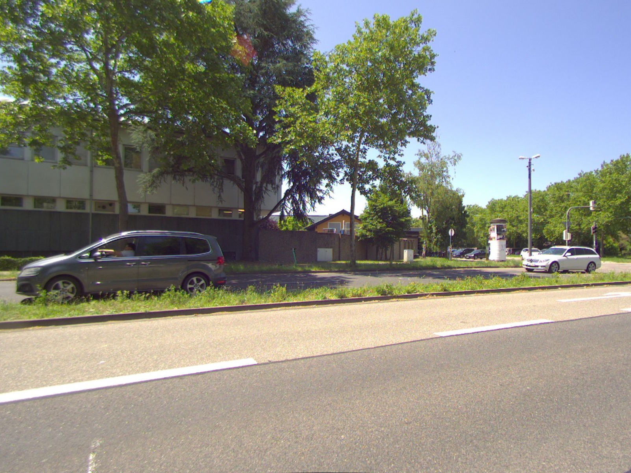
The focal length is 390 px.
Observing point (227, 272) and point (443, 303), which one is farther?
point (227, 272)

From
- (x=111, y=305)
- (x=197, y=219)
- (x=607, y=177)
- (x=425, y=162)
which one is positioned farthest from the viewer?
(x=607, y=177)

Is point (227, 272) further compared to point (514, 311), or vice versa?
point (227, 272)

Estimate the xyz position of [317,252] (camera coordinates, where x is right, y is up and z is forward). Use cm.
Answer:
(20, -127, 3300)

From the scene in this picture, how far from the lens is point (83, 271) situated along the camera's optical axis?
924 cm

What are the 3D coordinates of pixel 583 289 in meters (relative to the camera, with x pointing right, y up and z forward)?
(8.44, -1.61, 11.91)

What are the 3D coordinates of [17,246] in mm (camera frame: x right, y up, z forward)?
(-16881, -557, 22751)

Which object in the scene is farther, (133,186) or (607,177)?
(607,177)

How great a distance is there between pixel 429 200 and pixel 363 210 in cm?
877

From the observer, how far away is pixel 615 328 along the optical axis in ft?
21.6

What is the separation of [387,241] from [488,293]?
24.0 metres

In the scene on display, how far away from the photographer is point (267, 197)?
29002mm

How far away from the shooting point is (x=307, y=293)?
9.63 metres

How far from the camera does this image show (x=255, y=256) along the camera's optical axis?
1145 inches

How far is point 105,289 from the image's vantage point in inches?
372

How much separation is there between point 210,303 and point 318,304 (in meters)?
2.37

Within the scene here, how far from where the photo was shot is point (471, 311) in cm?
794

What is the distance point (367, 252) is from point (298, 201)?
45.7ft

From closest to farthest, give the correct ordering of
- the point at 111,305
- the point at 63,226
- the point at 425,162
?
the point at 111,305 → the point at 63,226 → the point at 425,162

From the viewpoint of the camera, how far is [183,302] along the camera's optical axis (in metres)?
8.13

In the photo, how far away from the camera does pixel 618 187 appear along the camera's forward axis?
57.9m

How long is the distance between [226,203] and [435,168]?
2601 centimetres

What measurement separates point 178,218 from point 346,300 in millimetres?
20086
